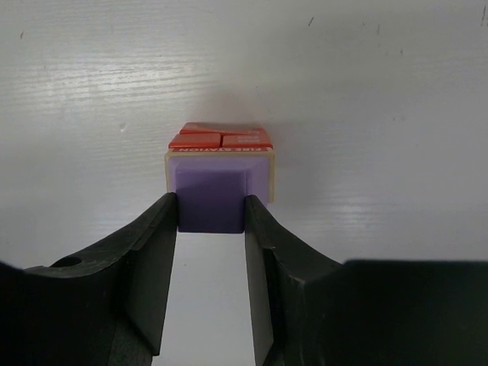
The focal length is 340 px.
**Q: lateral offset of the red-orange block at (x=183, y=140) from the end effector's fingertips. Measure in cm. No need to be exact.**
2 cm to the left

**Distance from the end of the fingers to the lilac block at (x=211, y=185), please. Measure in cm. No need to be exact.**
1 cm

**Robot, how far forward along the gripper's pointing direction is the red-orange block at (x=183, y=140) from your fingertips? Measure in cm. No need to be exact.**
5 cm

